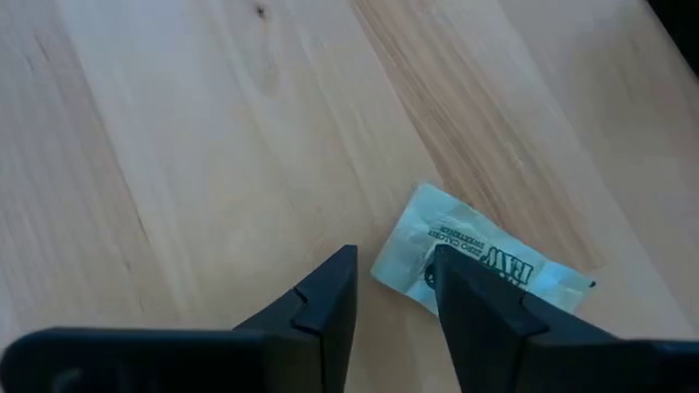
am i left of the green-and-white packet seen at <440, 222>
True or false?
True.

